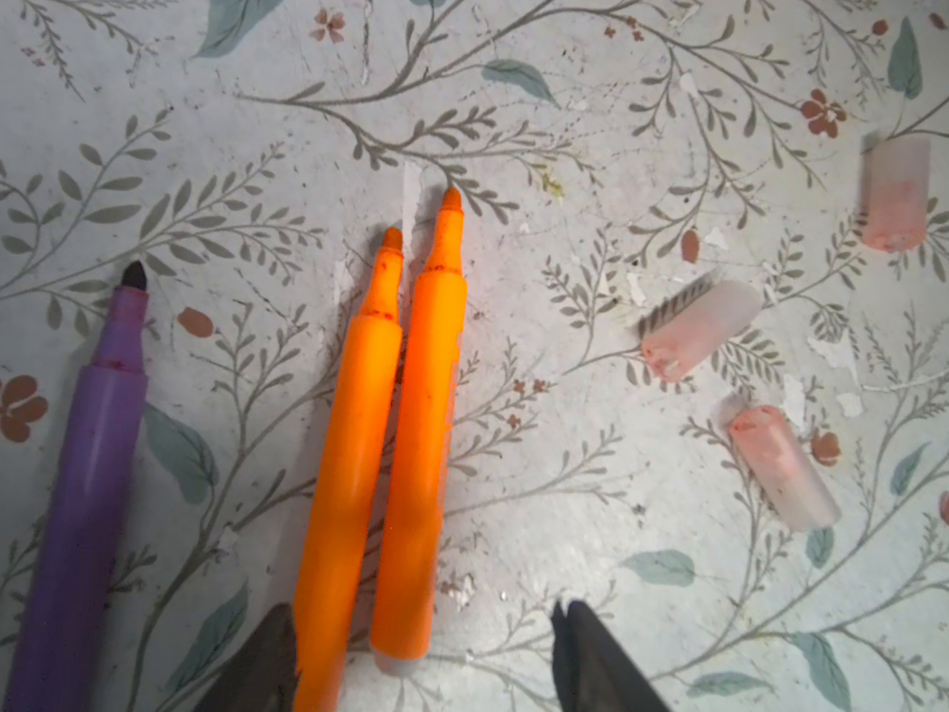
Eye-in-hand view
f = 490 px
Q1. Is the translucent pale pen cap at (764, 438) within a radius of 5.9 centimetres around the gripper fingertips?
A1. No

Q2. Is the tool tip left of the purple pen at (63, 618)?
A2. No

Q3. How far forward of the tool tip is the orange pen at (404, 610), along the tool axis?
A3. The fingertips would come level with the orange pen at (404, 610) after a forward move of 20 millimetres.

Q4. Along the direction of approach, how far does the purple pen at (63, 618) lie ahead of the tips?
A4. In the gripper's forward direction, the gap from the tips to the purple pen at (63, 618) measures 12 millimetres.

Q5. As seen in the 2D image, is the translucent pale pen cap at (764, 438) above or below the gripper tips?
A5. The translucent pale pen cap at (764, 438) appears above the gripper tips in the 2D image.

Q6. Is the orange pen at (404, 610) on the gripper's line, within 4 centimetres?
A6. Yes

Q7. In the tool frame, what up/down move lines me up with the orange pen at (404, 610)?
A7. The up/down offset of the orange pen at (404, 610) from the tool axis, in the end effector's frame, is 20 millimetres down.

